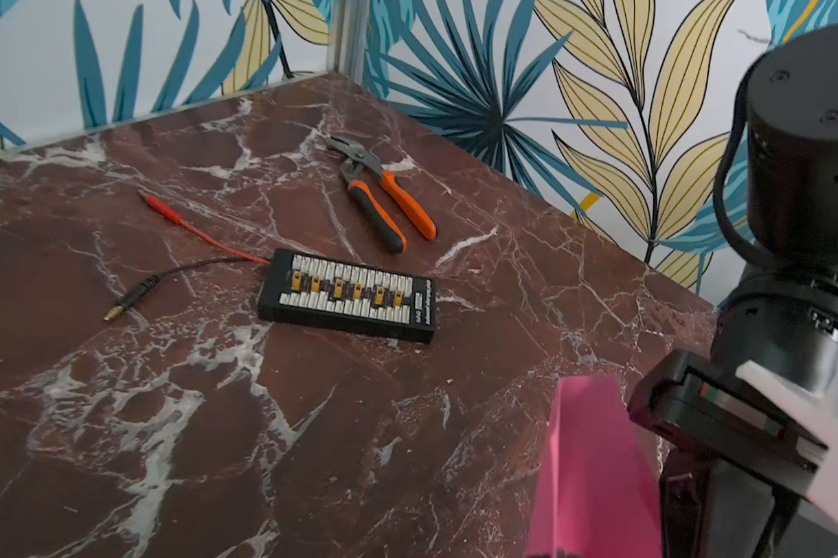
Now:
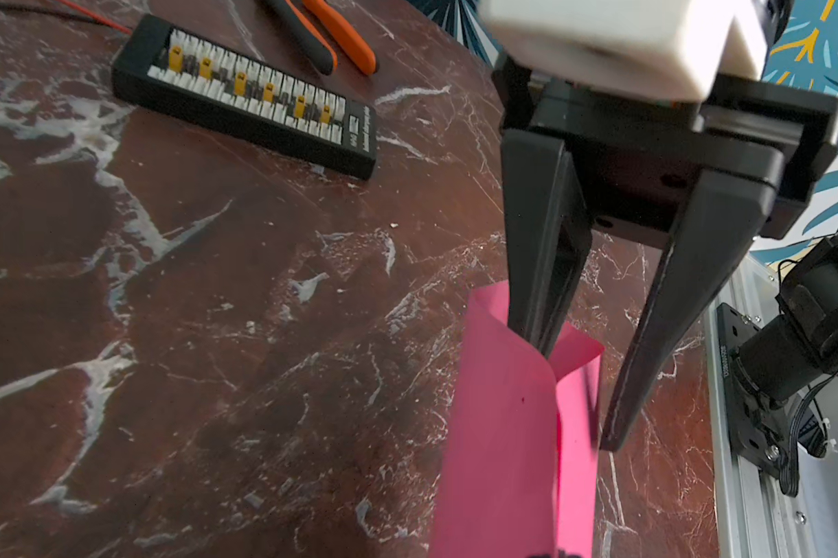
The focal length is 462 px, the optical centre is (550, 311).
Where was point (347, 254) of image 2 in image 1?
[414, 417]
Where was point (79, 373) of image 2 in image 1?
[248, 547]
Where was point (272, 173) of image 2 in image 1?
[360, 355]
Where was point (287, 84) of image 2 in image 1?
[370, 278]
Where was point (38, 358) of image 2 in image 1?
[225, 539]
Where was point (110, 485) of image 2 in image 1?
out of view
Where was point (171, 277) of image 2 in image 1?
[297, 462]
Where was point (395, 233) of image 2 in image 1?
[450, 388]
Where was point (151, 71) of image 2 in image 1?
[281, 298]
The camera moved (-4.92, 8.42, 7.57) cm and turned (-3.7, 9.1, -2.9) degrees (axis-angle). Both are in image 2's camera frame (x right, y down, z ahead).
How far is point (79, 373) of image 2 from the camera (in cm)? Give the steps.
In image 1: (248, 547)
Lens distortion: small, but non-square pixels can throw off triangulation
Estimated depth ≈ 18.1 cm
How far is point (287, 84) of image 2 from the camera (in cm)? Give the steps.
In image 1: (370, 278)
Lens distortion: small, but non-square pixels can throw off triangulation
Estimated depth ≈ 32.9 cm
